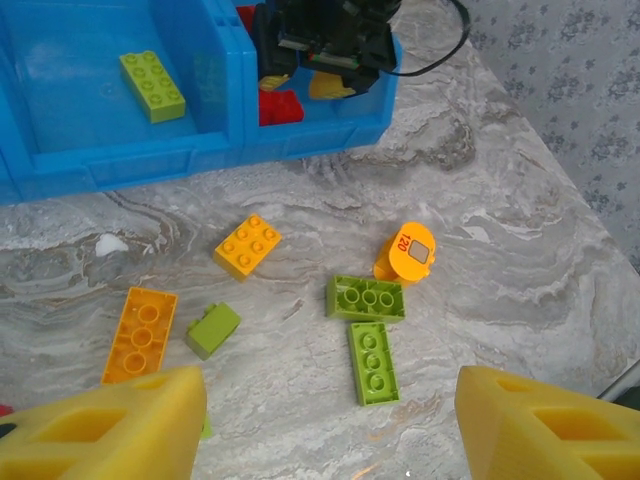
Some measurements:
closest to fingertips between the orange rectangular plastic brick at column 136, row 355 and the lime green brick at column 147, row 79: orange rectangular plastic brick
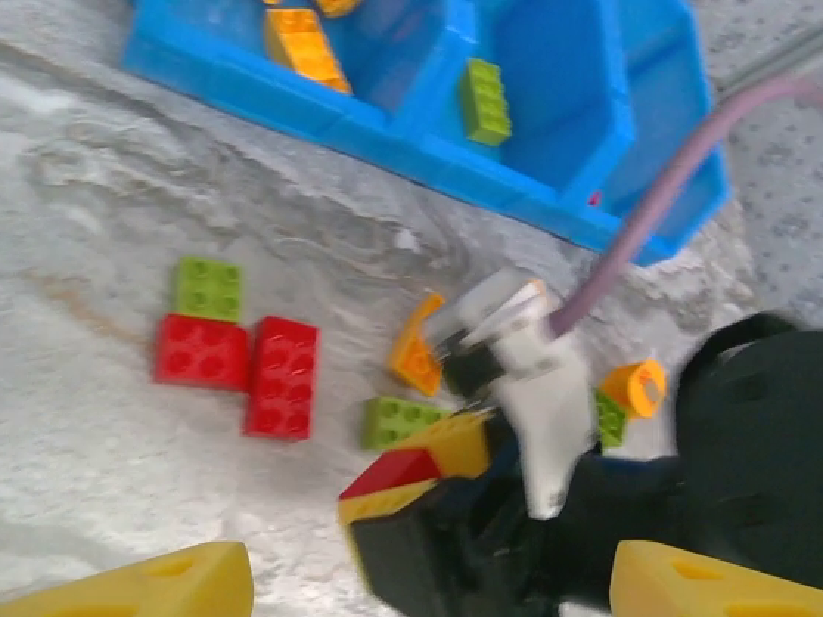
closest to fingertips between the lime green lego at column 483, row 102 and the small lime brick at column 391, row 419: small lime brick
